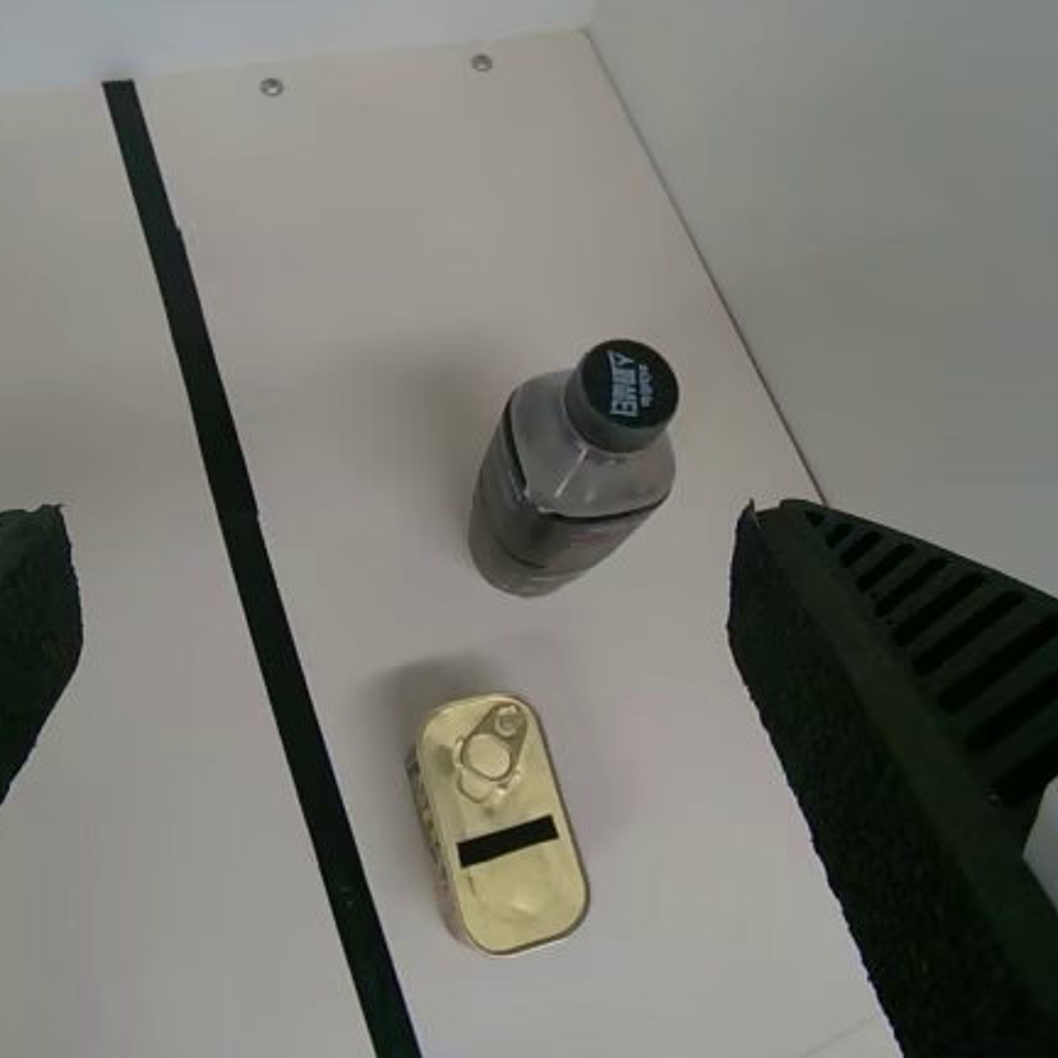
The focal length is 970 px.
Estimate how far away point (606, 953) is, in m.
0.42
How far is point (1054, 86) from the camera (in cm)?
36.8
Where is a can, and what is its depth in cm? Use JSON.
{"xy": [481, 770], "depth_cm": 40.3}
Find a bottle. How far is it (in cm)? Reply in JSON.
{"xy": [579, 464], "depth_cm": 37.0}
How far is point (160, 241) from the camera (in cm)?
53.2
